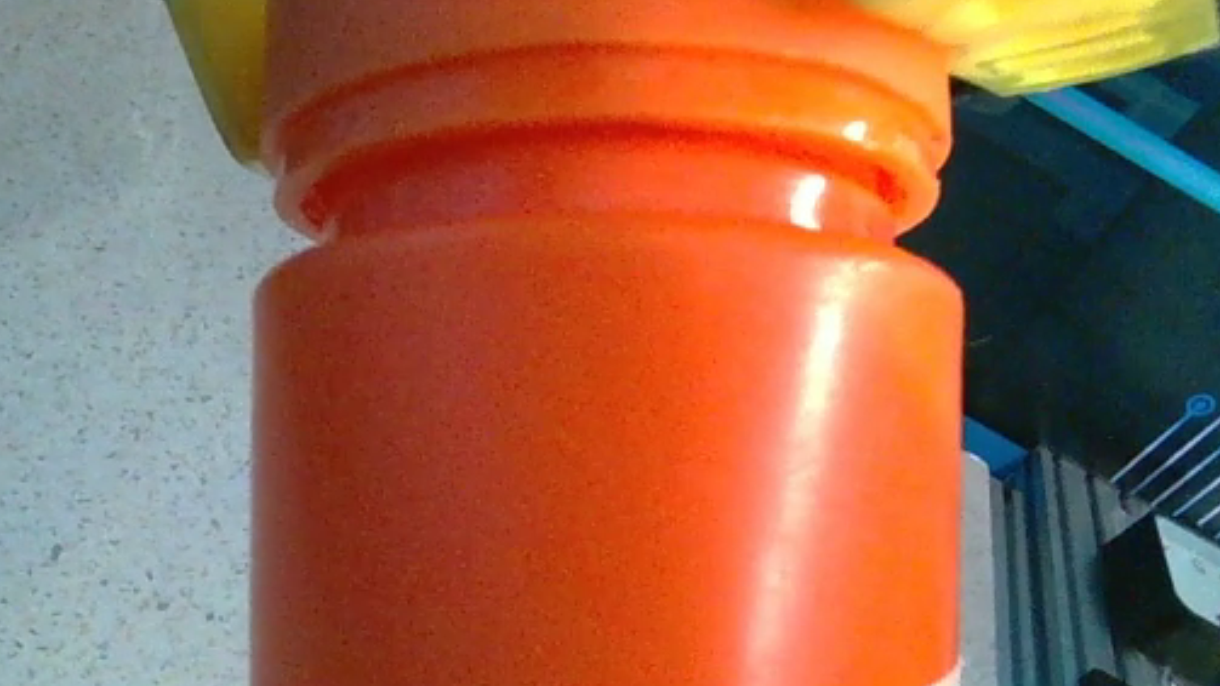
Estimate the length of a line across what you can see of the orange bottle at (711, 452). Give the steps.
True size ≈ 4.3 cm
Endpoints: (256, 447), (960, 455)
Apparent size = sqrt((960 - 256)^2 + (455 - 447)^2) = 704 px
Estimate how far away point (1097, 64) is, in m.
0.078
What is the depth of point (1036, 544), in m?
0.625
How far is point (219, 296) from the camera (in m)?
0.474
